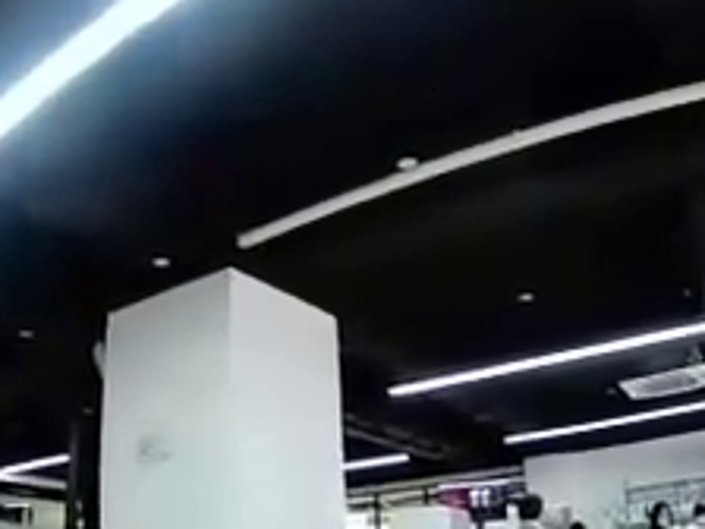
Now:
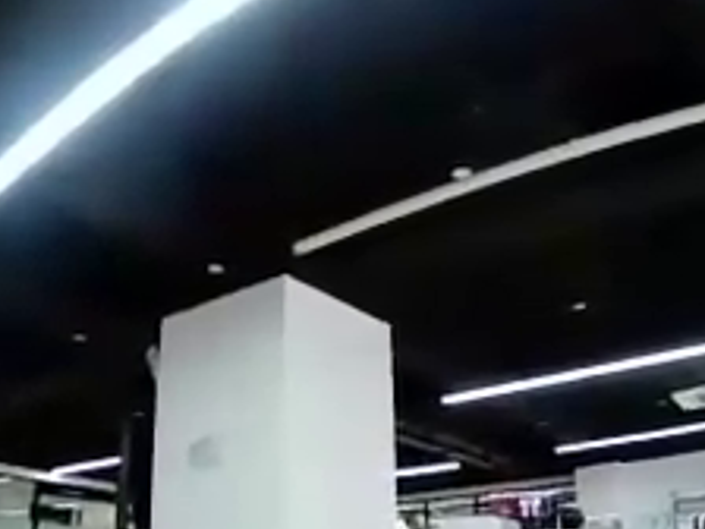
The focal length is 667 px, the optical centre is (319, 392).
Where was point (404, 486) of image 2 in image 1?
[352, 479]
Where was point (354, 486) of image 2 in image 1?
[302, 479]
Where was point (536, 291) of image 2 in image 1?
[483, 282]
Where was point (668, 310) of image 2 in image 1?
[616, 299]
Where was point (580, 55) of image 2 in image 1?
[528, 45]
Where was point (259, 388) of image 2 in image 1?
[205, 382]
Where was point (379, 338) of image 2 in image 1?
[325, 331]
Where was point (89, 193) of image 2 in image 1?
[37, 186]
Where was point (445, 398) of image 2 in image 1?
[392, 390]
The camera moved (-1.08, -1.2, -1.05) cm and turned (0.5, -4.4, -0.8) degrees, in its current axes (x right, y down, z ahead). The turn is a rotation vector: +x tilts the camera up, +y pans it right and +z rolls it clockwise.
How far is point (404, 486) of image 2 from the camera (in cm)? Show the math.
In image 1: (352, 479)
Lens distortion: small
Corrected for the turn = (352, 479) rotated by (-0.5, 4.4, 0.8) degrees = (402, 486)
Parallax in x = 402 − 404 = -2 px, too small to triangulate
Estimated depth ≈ 568.4 cm
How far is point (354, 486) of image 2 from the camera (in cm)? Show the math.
In image 1: (302, 479)
Lens distortion: small
Corrected for the turn = (302, 479) rotated by (-0.5, 4.4, 0.8) degrees = (352, 485)
Parallax in x = 352 − 354 = -2 px, too small to triangulate
Estimated depth ≈ 383.1 cm
